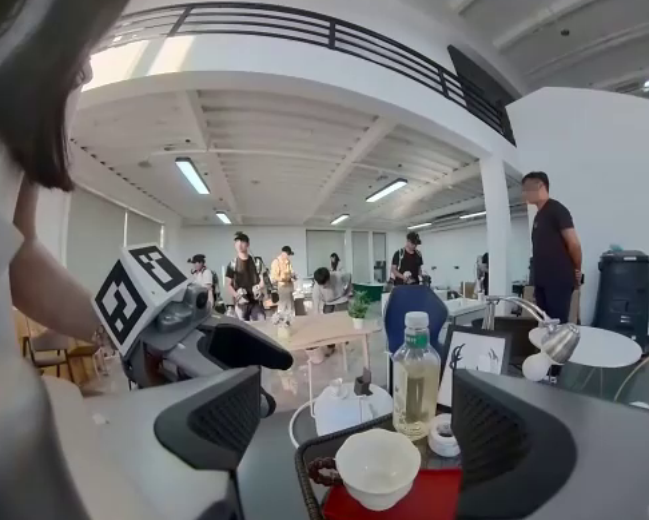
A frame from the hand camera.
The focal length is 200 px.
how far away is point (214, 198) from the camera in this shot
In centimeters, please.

439 cm

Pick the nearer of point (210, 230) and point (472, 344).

point (472, 344)

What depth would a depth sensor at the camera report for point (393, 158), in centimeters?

291 cm

